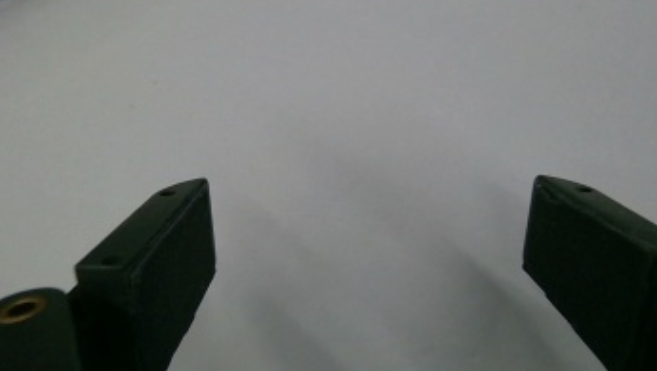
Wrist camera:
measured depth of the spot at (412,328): 11 cm
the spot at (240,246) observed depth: 12 cm
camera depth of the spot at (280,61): 16 cm
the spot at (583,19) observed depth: 16 cm
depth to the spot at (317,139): 14 cm
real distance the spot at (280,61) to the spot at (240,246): 8 cm
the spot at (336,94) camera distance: 15 cm
